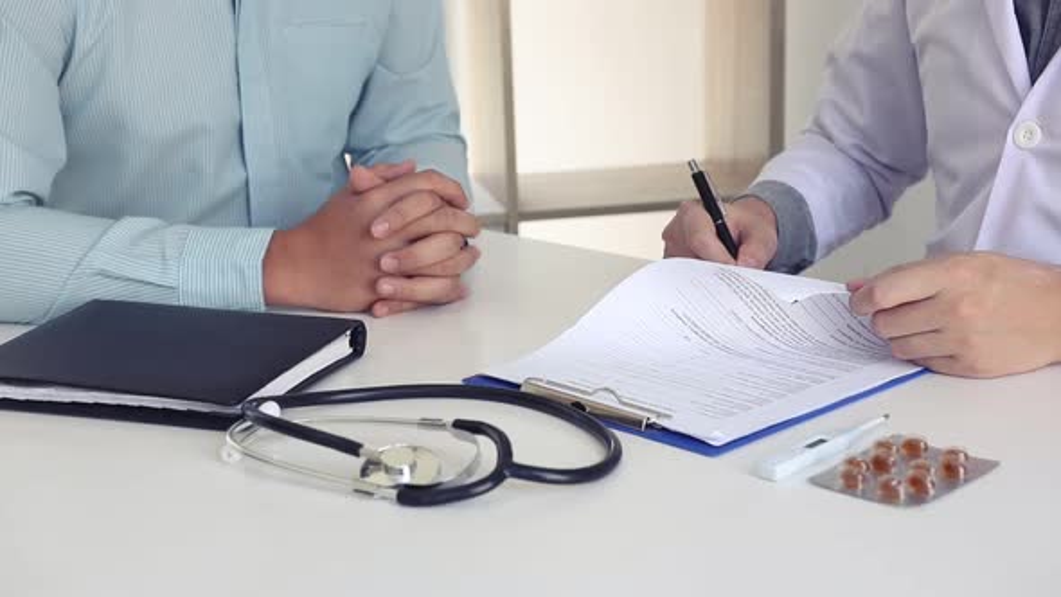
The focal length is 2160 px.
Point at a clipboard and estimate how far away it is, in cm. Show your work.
Pixel: (684, 437)
Endpoints: (464, 380), (925, 373)
Size in pixels = √((925 − 464)² + (380 − 373)²) = 461 px
Actual size ≈ 33.9 cm
Distance = focal length × actual size ÷ size in pixels = 2160 × 33.9 ÷ 461 = 158.8 cm
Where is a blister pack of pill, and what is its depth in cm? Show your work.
Pixel: (905, 472)
Endpoints: (811, 479), (997, 464)
Size in pixels = √((997 − 811)² + (479 − 464)²) = 187 px
Actual size ≈ 12.9 cm
Distance = focal length × actual size ÷ size in pixels = 2160 × 12.9 ÷ 187 = 149.0 cm
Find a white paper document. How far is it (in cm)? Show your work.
Pixel: (718, 349)
Endpoints: (488, 371), (916, 367)
Size in pixels = √((916 − 488)² + (371 − 367)²) = 428 px
Actual size ≈ 35.4 cm
Distance = focal length × actual size ÷ size in pixels = 2160 × 35.4 ÷ 428 = 178.7 cm
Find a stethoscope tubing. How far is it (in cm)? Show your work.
Pixel: (466, 425)
Endpoints: (243, 410), (621, 454)
Size in pixels = √((621 − 243)² + (454 − 410)²) = 381 px
Actual size ≈ 26.8 cm
Distance = focal length × actual size ÷ size in pixels = 2160 × 26.8 ÷ 381 = 151.9 cm
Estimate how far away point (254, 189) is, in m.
2.345
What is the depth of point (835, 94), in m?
2.389
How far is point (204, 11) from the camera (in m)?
2.241
